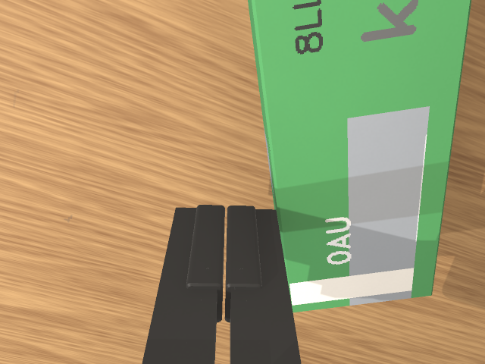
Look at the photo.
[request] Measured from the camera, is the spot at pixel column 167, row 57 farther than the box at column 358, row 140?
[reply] Yes
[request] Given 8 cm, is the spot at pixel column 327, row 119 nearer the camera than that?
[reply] No
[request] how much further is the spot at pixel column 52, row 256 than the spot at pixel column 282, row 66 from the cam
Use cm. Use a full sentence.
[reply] The offset in depth of the spot at pixel column 52, row 256 relative to the spot at pixel column 282, row 66 is 8.0 cm.
